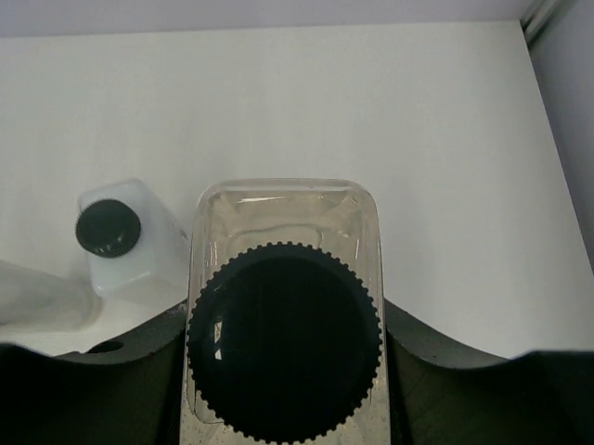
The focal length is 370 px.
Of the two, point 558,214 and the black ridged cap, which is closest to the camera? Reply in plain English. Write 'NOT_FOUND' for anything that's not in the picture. The black ridged cap.
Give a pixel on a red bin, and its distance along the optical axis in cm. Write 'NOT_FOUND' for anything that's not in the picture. NOT_FOUND
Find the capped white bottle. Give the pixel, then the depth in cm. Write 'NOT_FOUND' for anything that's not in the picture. 121,236, 21.5 centimeters
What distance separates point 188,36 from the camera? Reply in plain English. Somewhere near 48.0 centimeters.
